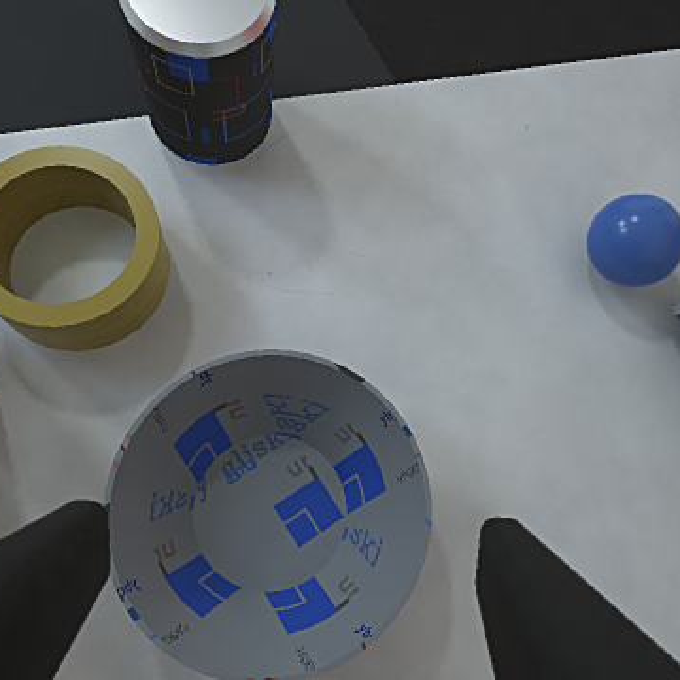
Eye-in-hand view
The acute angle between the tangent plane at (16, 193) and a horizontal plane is 90 deg.
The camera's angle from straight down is 17 deg.
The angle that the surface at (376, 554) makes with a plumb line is 33 deg.
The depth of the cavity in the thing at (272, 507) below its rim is 52 mm.
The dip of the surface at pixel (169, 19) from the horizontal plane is 0 deg.
